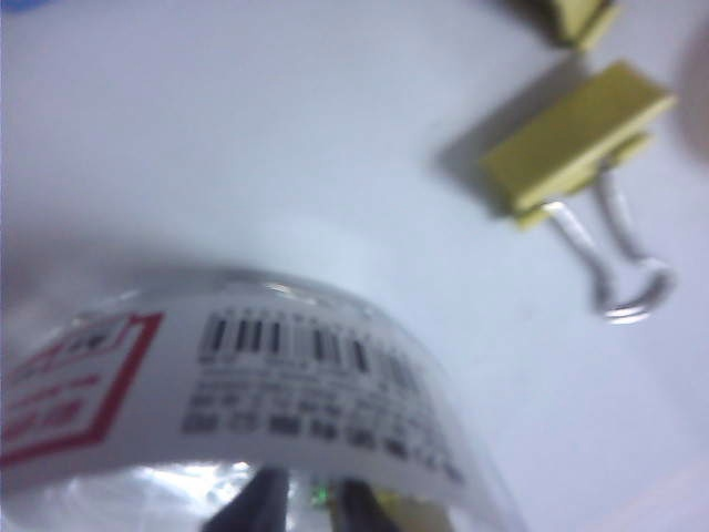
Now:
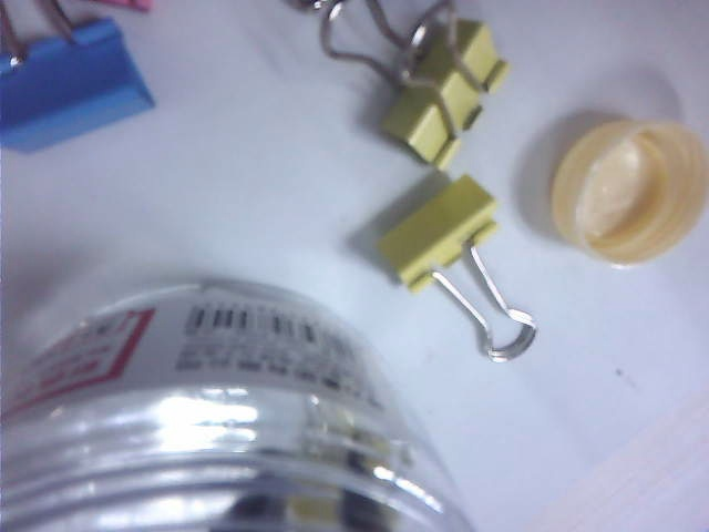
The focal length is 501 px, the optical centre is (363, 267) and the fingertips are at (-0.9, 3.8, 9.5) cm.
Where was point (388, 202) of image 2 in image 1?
[500, 102]
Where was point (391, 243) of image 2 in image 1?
[497, 164]
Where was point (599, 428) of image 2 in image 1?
out of view
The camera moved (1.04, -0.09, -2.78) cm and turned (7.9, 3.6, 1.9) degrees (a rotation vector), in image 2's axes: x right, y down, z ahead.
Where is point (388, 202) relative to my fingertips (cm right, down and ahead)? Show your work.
Same point in image 1: (500, 102)
Lens distortion: small
Corrected for the turn = (500, 102) rotated by (-7.9, -3.6, -1.9) degrees = (458, 174)
Disparity in x = 458 - 388 = 70 px
Pixels from centre = 458 - 363 = 95 px
Depth = (focal length * move right - pixels from centre * move ahead) / disparity = (501 * 1.04 - 95 * (-2.78)) / 70 = (521.04 - (-264.1)) / 70 = 785.14 / 70 = 11.2 cm
Right of the camera = (x - centre x) * depth / focal length = (388 - 363) * 11.2 / 501 = 0.6 cm
Down from the camera = (y - centre y) * depth / focal length = (202 - 267) * 11.2 / 501 = -1.5 cm
Offset = (right, down, depth) - fingertips = (0.6, -1.5, 11.2) - (-0.9, 3.8, 9.5) = (1.5, -5.3, 1.7) cm
Between the fingers? no
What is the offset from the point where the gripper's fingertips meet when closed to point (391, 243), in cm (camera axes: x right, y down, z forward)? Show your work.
Same point in image 1: (497, 164)
Lens distortion: small
Corrected for the turn = (497, 164) rotated by (-7.9, -3.6, -1.9) degrees = (459, 232)
Disparity in x = 459 - 391 = 68 px
Pixels from centre = 459 - 363 = 96 px
Depth = (focal length * move right - pixels from centre * move ahead) / disparity = (501 * 1.04 - 96 * (-2.78)) / 68 = (521.04 - (-266.88)) / 68 = 787.92 / 68 = 11.6 cm
Right of the camera = (x - centre x) * depth / focal length = (391 - 363) * 11.6 / 501 = 0.6 cm
Down from the camera = (y - centre y) * depth / focal length = (243 - 267) * 11.6 / 501 = -0.6 cm
Offset = (right, down, depth) - fingertips = (0.6, -0.6, 11.6) - (-0.9, 3.8, 9.5) = (1.5, -4.4, 2.1) cm
Between the fingers? no
